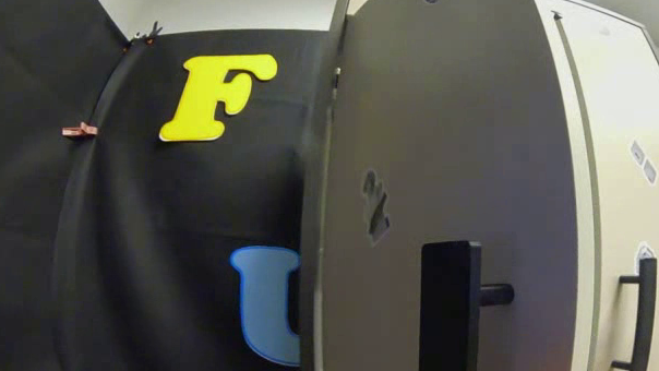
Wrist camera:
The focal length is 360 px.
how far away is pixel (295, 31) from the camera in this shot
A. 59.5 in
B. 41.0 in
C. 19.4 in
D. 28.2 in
B.

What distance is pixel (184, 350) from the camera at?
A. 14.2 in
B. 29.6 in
B.

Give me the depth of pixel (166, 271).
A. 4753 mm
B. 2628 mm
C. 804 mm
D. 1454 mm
C.

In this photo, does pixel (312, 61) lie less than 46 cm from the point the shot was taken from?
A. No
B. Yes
A.

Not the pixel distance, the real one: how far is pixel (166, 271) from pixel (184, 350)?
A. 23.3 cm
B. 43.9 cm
A.

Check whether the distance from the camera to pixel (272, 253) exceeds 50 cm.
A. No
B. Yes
B.

